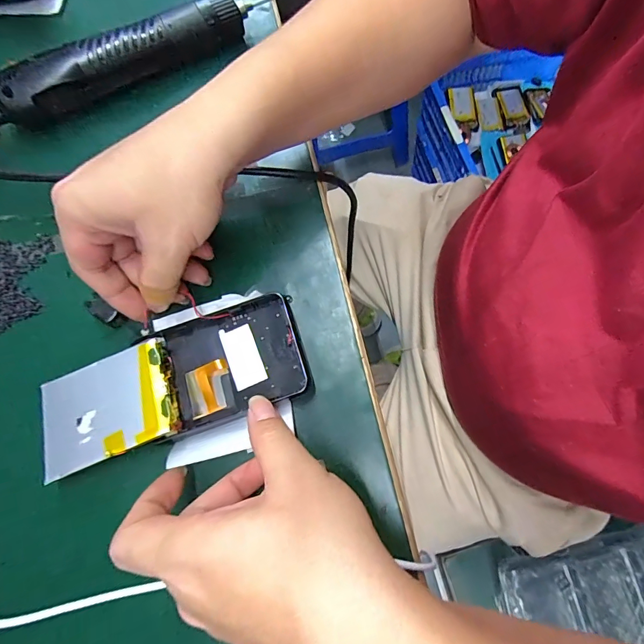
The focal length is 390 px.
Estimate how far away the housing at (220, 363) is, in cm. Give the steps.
Edges: (173, 382), (300, 339)
Physical size: about 8.8 cm
Size in pixels = sqrt((300 - 173)^2 + (382 - 339)^2) = 134 px
Depth = focal length * physical size / size in pixels = 390 * 8.8 / 134 = 25.6 cm
